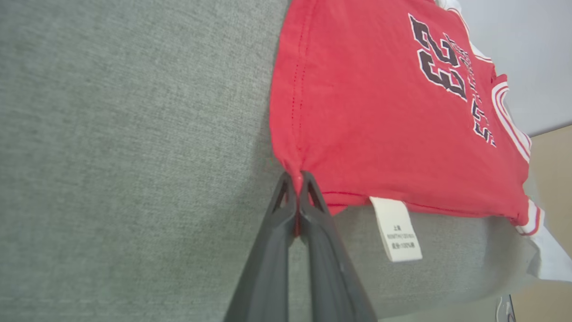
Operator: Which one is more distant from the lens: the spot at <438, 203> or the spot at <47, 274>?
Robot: the spot at <438, 203>
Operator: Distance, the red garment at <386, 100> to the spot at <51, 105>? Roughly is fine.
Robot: approx. 19 centimeters
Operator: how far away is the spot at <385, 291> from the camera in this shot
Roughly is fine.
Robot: approx. 15 centimeters
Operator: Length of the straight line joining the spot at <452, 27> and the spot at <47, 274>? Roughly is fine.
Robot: approx. 48 centimeters
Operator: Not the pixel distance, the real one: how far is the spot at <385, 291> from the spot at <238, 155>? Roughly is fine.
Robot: approx. 14 centimeters
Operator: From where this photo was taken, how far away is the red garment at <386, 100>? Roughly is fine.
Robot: approx. 17 centimeters
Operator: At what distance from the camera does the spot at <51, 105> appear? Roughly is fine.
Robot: approx. 8 centimeters
